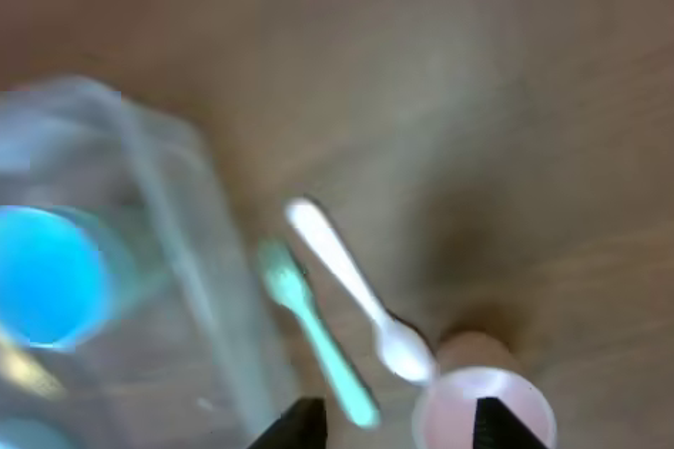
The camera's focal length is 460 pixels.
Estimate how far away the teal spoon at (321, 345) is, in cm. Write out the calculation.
Real span ≈ 16.1 cm
Edge pixels: (263, 243), (368, 428)
Apparent span = sqrt((368 - 263)^2 + (428 - 243)^2) = 213 px
Depth = focal length * real span / apparent span = 460 * 16.1 / 213 = 34.8 cm
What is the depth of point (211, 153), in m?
0.330
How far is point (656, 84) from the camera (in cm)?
29.6
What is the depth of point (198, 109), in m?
0.325
